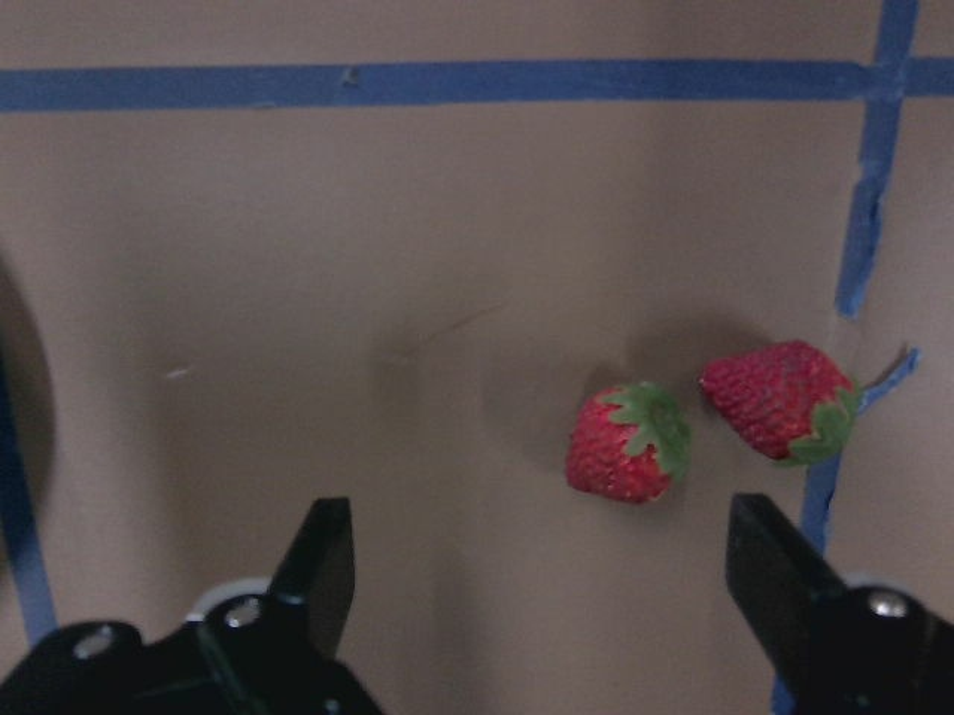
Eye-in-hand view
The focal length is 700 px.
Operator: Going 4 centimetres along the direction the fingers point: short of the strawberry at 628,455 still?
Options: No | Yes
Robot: No
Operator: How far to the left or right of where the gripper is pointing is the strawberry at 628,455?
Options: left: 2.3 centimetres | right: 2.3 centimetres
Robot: right: 2.3 centimetres
